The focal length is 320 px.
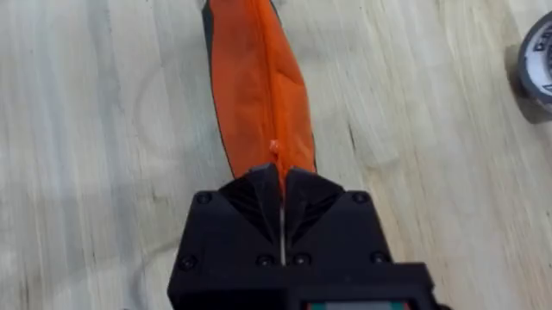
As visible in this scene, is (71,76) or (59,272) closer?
(59,272)

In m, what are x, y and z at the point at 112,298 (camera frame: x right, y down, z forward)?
(-0.156, 0.139, 0.294)

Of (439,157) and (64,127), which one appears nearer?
(64,127)

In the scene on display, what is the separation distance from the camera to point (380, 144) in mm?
337

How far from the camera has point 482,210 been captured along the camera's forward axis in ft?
1.099

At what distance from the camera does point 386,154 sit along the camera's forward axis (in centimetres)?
33.5

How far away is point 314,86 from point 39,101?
27.9cm

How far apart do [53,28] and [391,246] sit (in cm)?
41.4

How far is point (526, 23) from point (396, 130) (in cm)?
21.5

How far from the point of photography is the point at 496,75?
0.361 m

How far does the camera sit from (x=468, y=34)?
14.40 inches

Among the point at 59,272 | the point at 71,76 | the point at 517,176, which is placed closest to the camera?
the point at 59,272

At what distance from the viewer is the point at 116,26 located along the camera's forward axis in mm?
332

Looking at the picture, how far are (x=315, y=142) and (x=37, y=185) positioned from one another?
27.5 cm

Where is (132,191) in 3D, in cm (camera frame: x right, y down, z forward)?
(-14.5, 4.1, 30.9)

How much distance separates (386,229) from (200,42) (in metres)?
0.277

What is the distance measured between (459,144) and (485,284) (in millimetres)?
147

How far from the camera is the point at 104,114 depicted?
0.318 meters

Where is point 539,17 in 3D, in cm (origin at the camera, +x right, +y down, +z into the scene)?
(31.1, -15.9, 37.7)

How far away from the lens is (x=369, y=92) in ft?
1.130

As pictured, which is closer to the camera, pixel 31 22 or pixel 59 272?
pixel 59 272

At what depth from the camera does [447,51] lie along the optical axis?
1.181ft

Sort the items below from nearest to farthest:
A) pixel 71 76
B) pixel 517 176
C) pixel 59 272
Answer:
pixel 59 272
pixel 71 76
pixel 517 176
